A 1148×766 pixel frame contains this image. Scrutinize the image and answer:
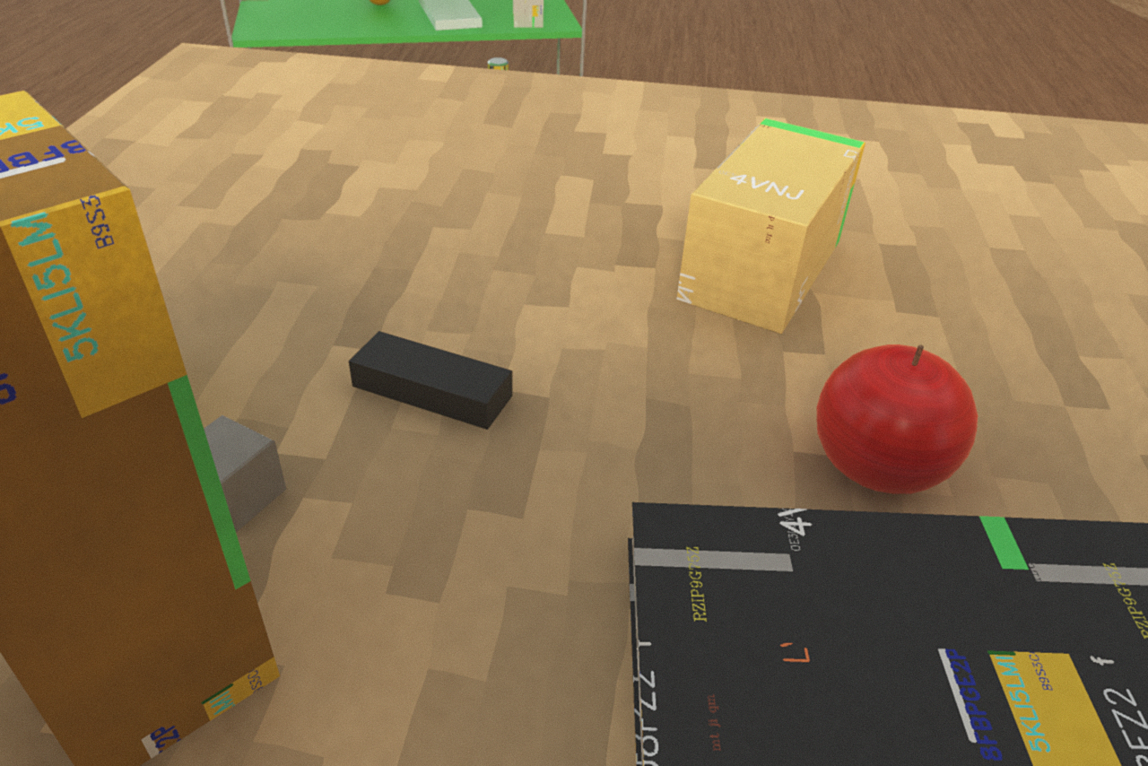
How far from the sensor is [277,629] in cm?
35.7

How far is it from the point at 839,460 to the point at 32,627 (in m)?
0.323

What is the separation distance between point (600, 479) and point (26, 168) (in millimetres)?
278

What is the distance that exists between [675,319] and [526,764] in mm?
289

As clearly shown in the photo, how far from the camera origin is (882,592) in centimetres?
35.3

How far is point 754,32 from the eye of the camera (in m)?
3.742

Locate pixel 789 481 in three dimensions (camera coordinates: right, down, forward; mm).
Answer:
(106, 48, 433)

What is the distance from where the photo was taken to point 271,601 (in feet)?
1.205

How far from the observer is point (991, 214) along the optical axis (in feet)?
2.142

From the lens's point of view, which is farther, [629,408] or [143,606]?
[629,408]

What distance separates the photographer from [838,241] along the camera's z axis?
0.607m

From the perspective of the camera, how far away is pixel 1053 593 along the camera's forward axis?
0.356 meters

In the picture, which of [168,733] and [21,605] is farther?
[168,733]

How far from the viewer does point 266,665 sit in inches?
13.04

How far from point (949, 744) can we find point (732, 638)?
0.080 metres

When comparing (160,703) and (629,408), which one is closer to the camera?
(160,703)

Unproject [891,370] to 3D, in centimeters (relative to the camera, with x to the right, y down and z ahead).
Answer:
(14.3, -0.5, 39.8)
